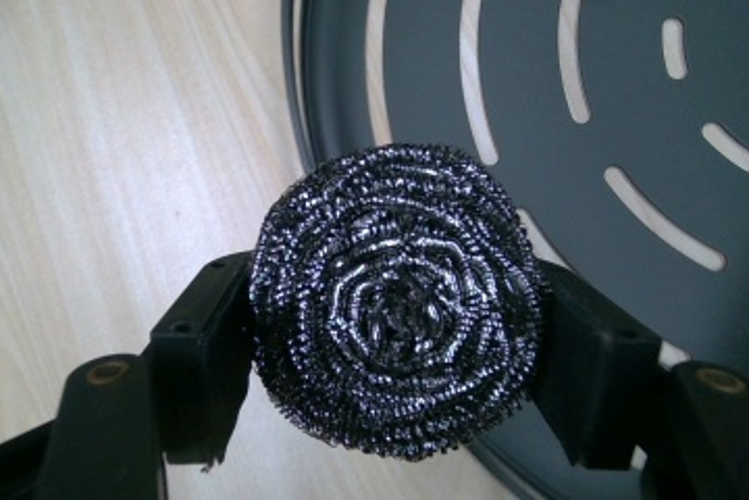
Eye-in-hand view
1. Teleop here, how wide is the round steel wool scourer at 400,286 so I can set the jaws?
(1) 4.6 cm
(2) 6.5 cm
(1) 4.6 cm
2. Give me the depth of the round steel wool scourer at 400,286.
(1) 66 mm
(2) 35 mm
(1) 66 mm
